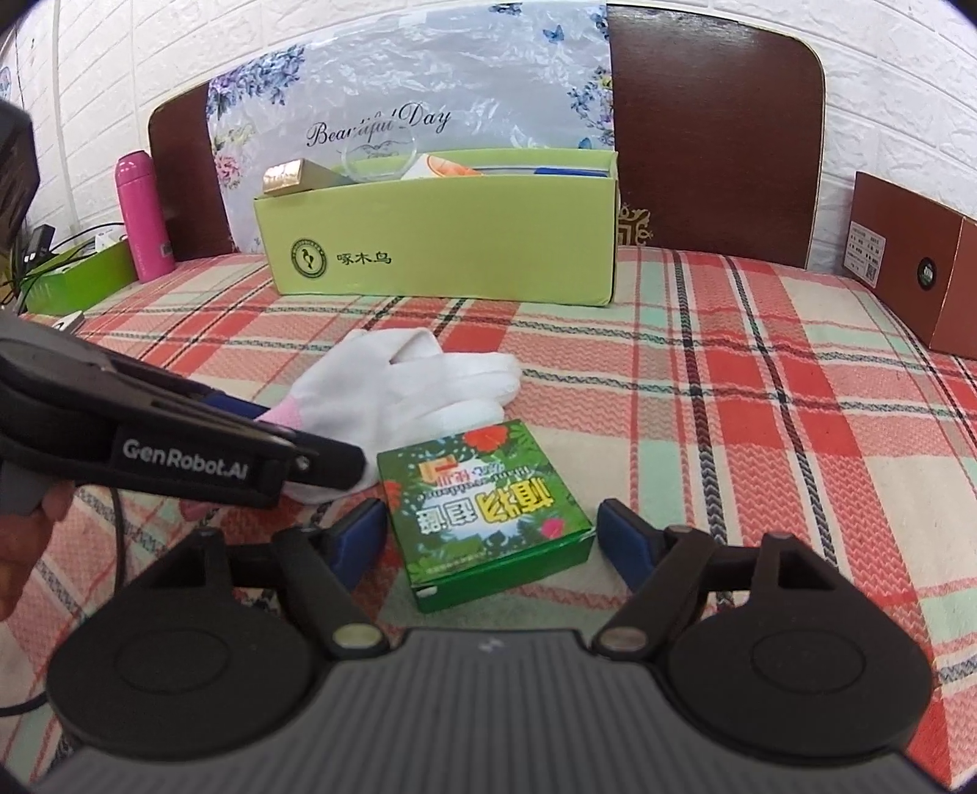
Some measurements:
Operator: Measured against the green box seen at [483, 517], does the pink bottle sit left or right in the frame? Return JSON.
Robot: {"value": "left"}
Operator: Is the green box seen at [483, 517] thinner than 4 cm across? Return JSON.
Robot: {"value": false}
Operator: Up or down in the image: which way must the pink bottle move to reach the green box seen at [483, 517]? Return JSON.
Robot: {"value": "down"}
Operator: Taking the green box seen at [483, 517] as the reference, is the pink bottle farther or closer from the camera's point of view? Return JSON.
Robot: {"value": "farther"}
